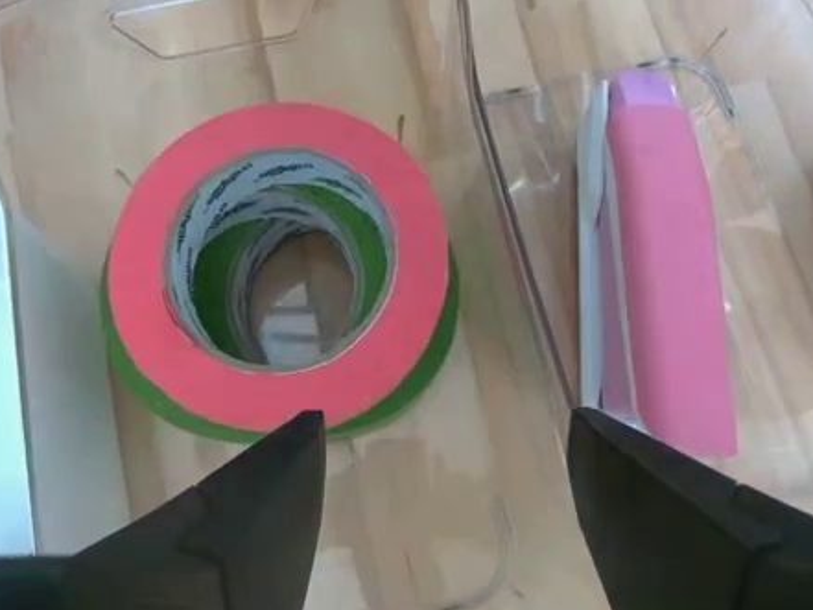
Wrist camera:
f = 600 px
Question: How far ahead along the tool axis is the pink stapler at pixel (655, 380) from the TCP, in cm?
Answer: 9.6 cm

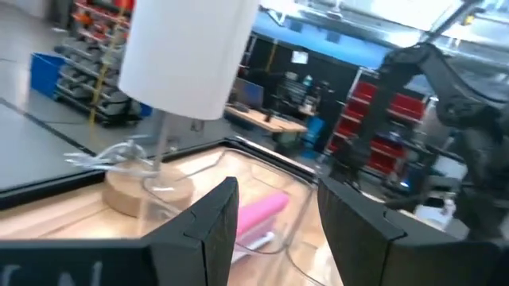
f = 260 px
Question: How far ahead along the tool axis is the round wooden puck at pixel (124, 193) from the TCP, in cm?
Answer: 23.3 cm

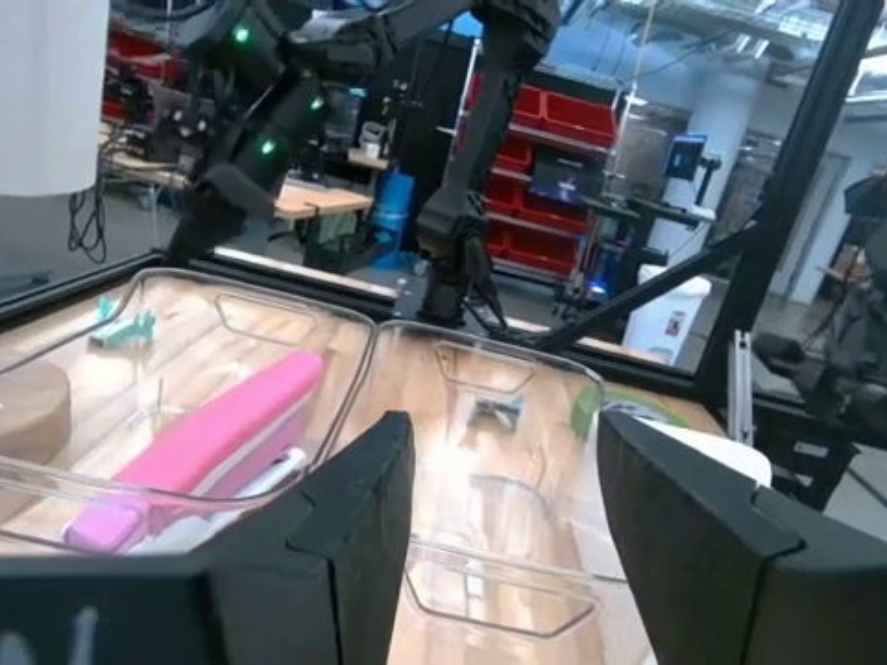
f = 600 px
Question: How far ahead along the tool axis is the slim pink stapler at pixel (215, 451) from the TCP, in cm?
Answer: 17.5 cm

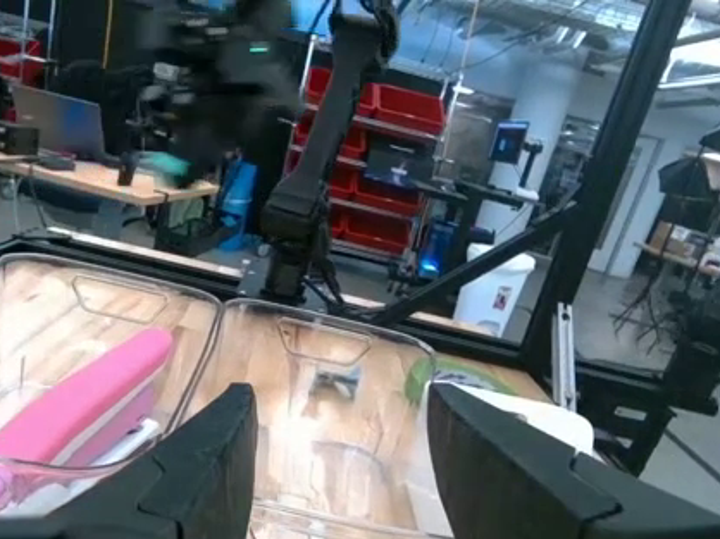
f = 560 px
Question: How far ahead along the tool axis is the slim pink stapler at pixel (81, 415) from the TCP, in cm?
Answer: 18.1 cm

